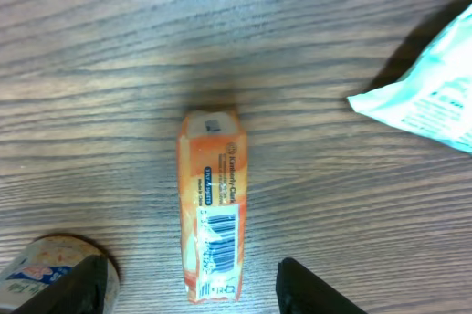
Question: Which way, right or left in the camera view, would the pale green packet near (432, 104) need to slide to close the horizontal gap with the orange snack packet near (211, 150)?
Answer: Left.

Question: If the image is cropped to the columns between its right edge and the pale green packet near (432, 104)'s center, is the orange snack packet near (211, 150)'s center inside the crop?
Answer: No.

